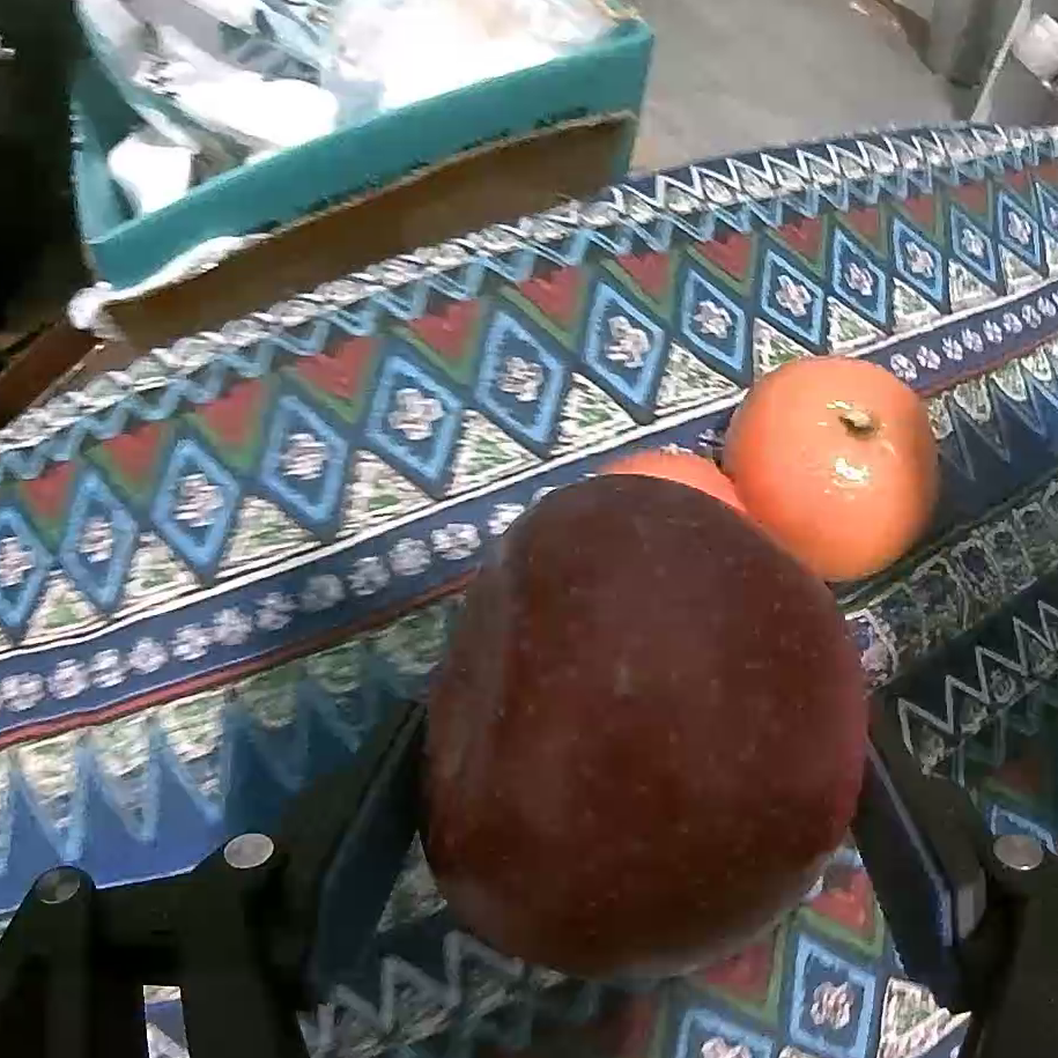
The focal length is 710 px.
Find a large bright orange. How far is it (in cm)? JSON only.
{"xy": [833, 465], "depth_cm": 17.5}
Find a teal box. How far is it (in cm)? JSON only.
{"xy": [356, 148], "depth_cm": 30.7}
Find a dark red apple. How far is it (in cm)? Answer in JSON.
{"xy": [644, 727], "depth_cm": 7.1}
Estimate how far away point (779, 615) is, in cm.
8.2
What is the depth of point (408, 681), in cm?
18.0
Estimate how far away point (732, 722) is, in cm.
7.3
